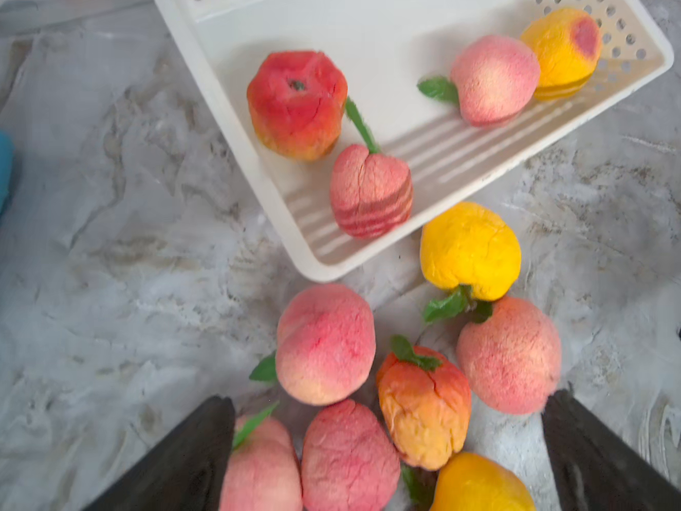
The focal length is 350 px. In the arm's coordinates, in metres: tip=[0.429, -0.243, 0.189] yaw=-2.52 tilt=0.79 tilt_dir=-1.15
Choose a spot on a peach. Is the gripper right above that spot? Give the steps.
Peach: at (327, 347)
Spot straight below the gripper: (349, 368)
Offset right in the image ≈ -0.013 m
Offset up in the image ≈ 0.012 m
Image right, in the arm's axes = (cos(yaw), sin(yaw)) = (cos(-2.52), sin(-2.52)) = (-0.813, -0.582)
Image up, in the arm's axes = (-sin(yaw), cos(yaw)) = (0.582, -0.813)
Move = offset right * image right + offset up * image up = -0.013 * (-0.813, -0.582) + 0.012 * (0.582, -0.813) = (0.018, -0.002) m
Target = tip + move = (0.429, -0.243) + (0.018, -0.002) = (0.447, -0.245) m
Length of the move = sqrt(0.018^2 + (-0.002)^2) = 0.018 m
Lined up (within 0.02 m)? 0.018 < 0.02, so yes
